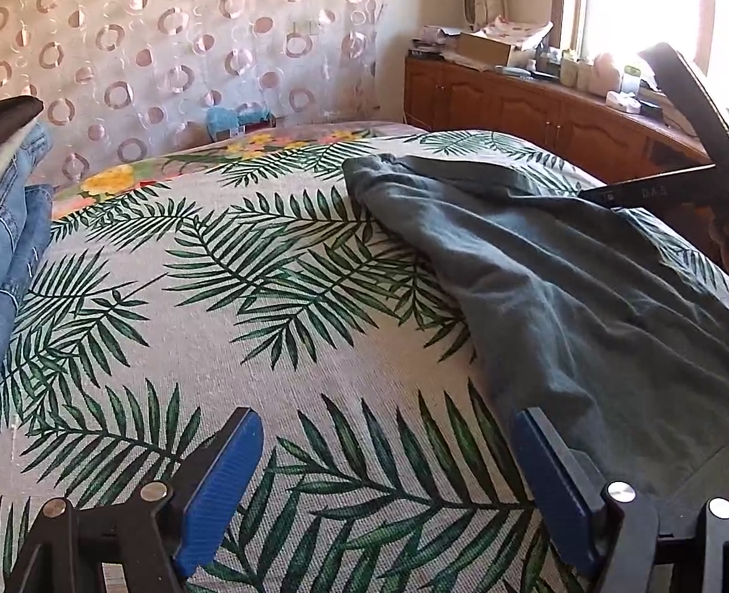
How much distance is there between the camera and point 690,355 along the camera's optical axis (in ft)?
0.477

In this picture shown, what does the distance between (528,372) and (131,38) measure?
78.76 inches

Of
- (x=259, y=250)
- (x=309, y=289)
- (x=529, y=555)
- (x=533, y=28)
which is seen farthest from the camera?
(x=533, y=28)

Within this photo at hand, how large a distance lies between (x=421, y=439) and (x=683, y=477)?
111mm

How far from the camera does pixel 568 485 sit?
0.070 metres

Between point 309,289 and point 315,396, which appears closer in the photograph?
point 315,396

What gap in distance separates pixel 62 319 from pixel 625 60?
181.9 centimetres

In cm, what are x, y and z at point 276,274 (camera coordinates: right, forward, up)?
(-4.7, 20.5, 1.2)

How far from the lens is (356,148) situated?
363mm

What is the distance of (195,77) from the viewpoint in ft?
4.939

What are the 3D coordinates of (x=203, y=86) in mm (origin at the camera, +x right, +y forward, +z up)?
(-779, 1551, 1008)

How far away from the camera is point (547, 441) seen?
8.5 cm

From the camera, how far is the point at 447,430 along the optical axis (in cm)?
13.3

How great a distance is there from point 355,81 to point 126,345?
2027mm

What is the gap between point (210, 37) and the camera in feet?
4.654

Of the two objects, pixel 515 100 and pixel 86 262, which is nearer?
pixel 86 262

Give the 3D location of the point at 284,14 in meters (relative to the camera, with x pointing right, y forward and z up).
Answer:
(-0.404, 1.482, 1.366)

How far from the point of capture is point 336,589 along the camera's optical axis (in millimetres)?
89

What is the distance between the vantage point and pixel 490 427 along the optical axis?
0.133 metres

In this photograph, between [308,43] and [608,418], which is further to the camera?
[308,43]

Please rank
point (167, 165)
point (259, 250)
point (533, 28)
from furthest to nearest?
point (533, 28) → point (167, 165) → point (259, 250)

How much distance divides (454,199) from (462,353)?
0.441 feet

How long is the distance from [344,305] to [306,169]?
180 millimetres
